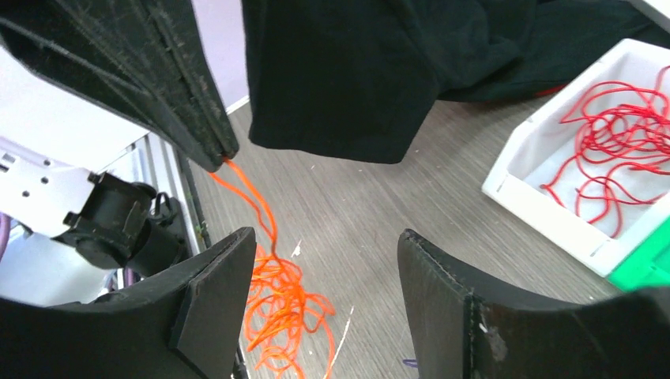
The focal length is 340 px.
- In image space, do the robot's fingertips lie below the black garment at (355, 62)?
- Yes.
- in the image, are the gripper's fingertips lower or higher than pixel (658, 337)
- Higher.
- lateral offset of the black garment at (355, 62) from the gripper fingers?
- 0.022 m to the right.
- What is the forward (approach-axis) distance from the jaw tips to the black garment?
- 0.164 m.
